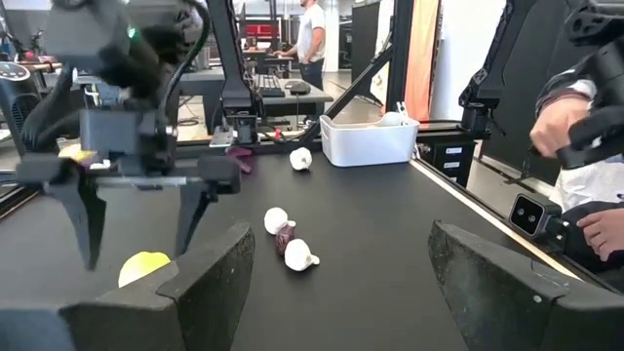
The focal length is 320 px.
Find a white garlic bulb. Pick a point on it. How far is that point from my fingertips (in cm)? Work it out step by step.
Where the fingertips would meet: pixel (344, 233), depth ≈ 11.0 cm
White garlic bulb: pixel (299, 258), depth ≈ 34.8 cm
Ahead = object depth − fingertip depth = 34.8 − 11.0 = 23.8 cm
Right of the fingertips ≈ -2.7 cm
Down from the fingertips ≈ 6.9 cm
Distance = √(ahead² + right² + down²) = √(23.8² + (-2.7)² + 6.9²) = 24.9 cm
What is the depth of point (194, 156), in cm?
71.3
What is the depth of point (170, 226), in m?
0.442
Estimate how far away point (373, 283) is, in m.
0.339
